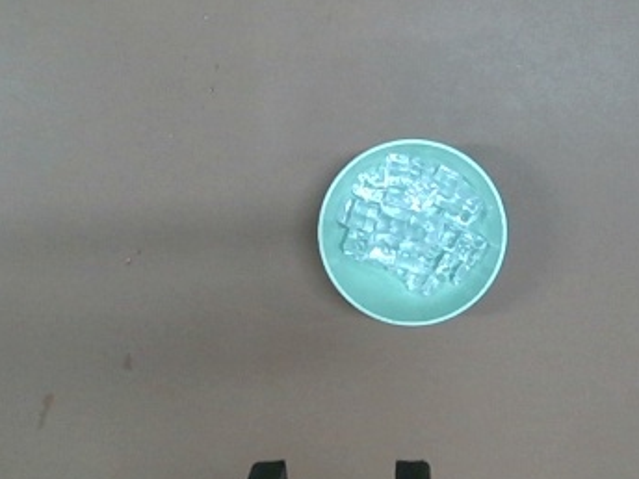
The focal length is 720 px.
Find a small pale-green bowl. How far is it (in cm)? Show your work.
Location: (368, 286)
Edges: (318, 233), (506, 233)
Span in the image = 506 − 318 = 188 px
True span ≈ 13.7 cm
Distance = focal length × true span / span in the image = 720 × 13.7 / 188 = 52.5 cm
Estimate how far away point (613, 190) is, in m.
0.55
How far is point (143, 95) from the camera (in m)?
0.56
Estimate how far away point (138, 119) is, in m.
0.56
